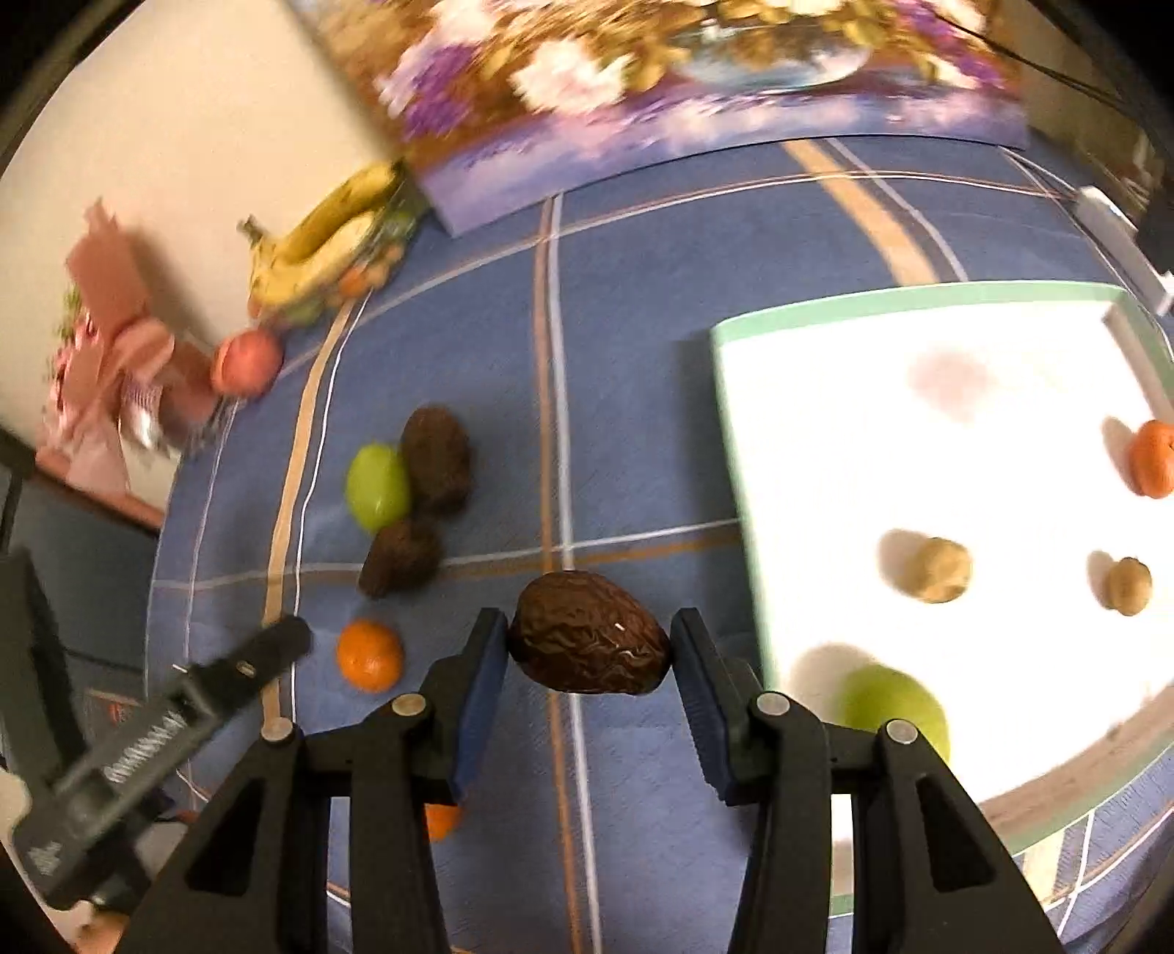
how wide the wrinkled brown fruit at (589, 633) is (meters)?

0.041

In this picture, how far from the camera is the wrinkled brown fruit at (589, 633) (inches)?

4.2

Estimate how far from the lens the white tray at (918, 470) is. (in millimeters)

150

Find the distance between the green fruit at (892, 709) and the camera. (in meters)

0.105

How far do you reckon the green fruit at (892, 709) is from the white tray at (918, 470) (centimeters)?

9.9

